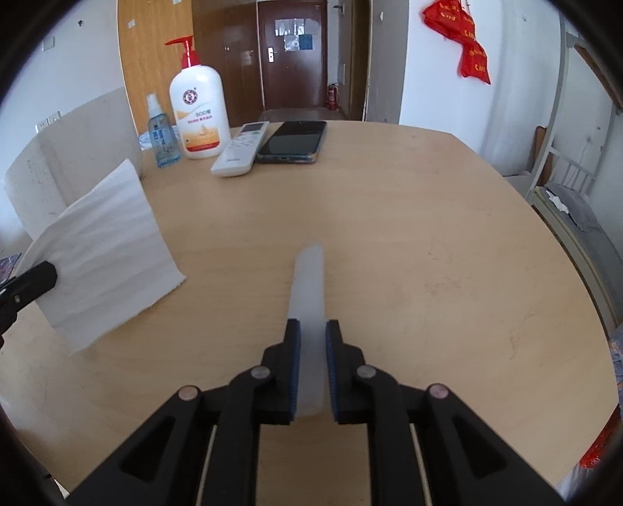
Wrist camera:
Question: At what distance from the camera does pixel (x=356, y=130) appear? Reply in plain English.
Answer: Pixel (x=356, y=130) sits about 14.4 inches away.

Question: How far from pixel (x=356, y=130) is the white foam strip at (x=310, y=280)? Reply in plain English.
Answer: Around 13.2 inches, point to point.

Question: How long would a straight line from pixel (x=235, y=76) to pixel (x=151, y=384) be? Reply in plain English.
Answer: About 100.8 inches.

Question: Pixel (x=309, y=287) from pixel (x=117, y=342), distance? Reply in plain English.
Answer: About 5.8 inches.

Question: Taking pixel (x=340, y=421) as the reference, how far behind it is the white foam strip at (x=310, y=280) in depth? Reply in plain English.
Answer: Estimated 3.3 inches.

